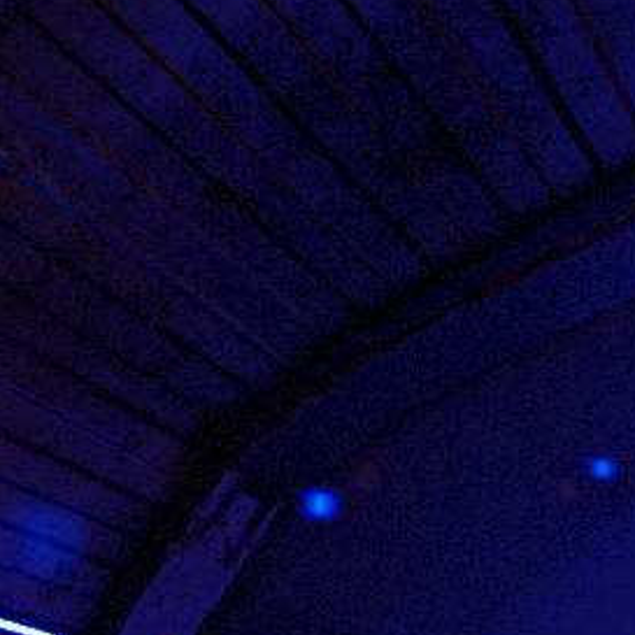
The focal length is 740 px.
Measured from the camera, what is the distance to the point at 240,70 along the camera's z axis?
9.71 feet

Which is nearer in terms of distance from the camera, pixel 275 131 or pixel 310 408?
pixel 275 131

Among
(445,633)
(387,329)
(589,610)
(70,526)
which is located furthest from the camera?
(589,610)

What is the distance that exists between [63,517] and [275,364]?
1233mm

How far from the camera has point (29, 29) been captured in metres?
2.95

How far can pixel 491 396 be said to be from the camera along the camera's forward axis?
4.29m

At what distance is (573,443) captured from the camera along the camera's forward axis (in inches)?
182

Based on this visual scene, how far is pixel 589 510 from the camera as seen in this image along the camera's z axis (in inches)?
198

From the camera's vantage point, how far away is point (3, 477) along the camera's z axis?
3.62 m

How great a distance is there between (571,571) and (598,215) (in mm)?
5388

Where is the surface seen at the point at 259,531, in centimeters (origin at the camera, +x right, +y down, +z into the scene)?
(-30, 114, 394)

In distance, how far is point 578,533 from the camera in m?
5.13

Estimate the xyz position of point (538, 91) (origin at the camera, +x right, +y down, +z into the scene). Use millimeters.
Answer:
(825, -800, 2838)

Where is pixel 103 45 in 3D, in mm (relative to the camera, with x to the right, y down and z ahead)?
(-654, -850, 2956)

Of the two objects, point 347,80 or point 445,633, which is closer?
point 347,80

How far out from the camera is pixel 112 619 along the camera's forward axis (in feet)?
12.2

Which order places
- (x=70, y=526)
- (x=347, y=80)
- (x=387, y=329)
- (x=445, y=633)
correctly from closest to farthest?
(x=347, y=80), (x=387, y=329), (x=70, y=526), (x=445, y=633)

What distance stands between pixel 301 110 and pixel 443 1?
643 mm

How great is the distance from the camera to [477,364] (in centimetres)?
347

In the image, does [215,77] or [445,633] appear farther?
[445,633]

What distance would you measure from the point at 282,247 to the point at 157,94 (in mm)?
735

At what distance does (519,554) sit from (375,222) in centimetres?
299

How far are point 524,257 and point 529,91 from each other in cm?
62
